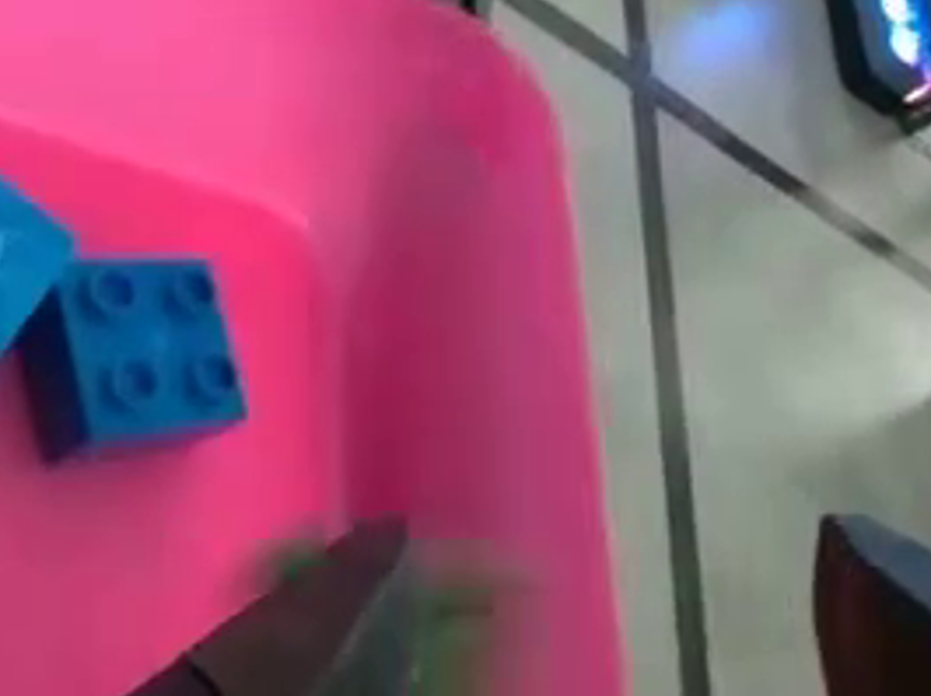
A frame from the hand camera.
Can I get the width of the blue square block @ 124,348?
3.6 cm wide.
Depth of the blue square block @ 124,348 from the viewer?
Somewhere near 20.0 cm.
